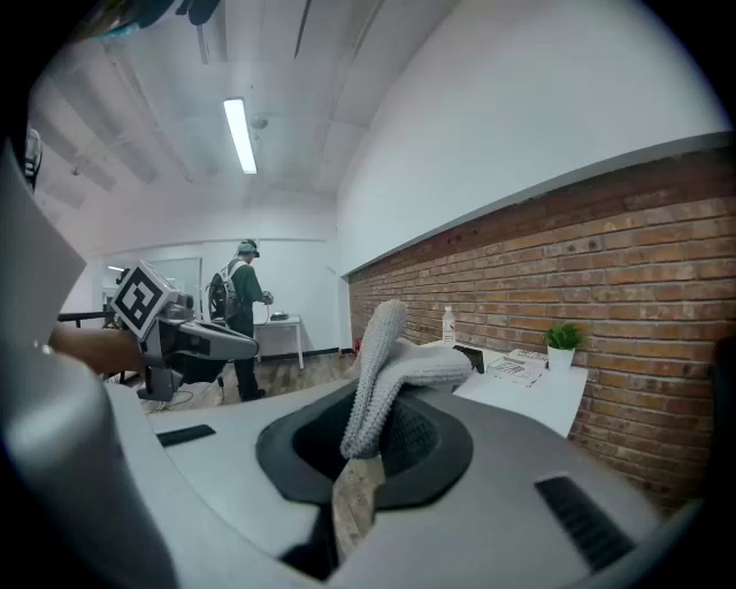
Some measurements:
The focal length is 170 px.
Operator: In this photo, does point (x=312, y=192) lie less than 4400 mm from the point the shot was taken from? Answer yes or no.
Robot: Yes.
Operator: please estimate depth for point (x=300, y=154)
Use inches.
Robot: Approximately 82.1 in.
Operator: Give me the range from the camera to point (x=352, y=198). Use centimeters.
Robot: Approximately 228.7 cm.
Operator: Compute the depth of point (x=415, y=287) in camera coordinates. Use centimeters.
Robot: Approximately 136.2 cm.
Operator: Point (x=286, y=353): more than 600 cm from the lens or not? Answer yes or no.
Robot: No.
